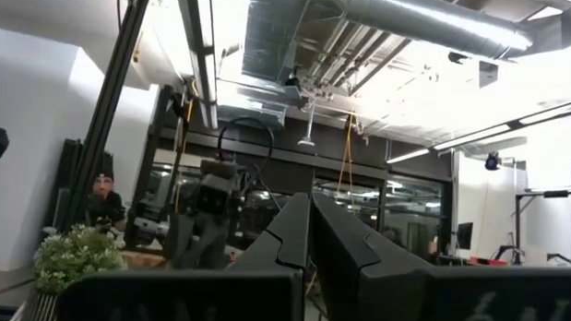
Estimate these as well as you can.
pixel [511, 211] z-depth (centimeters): 487.4
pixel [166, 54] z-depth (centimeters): 388.3
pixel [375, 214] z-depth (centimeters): 512.1
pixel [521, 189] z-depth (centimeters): 489.0
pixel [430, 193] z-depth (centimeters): 532.0
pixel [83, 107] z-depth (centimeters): 361.0
